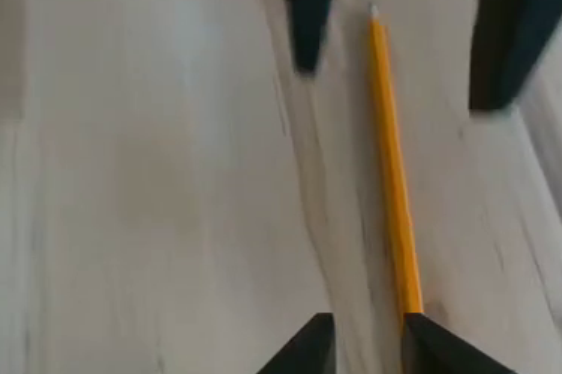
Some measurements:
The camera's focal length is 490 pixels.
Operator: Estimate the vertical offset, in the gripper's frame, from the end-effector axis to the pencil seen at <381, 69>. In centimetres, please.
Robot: 5.4 up
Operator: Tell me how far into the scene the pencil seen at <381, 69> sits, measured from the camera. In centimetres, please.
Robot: 18.5
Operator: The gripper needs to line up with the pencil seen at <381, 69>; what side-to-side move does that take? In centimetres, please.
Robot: 0.8 right
